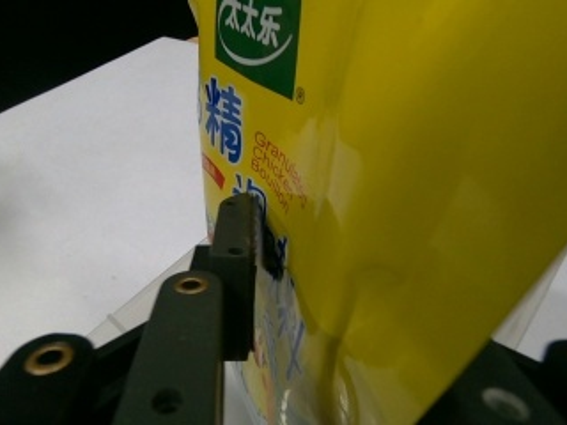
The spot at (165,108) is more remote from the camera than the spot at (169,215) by 13.5 cm.
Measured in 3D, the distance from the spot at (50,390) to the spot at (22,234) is 32.9 cm.
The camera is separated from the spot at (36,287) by 26.7 cm.
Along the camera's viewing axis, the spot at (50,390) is 4.8 cm out.
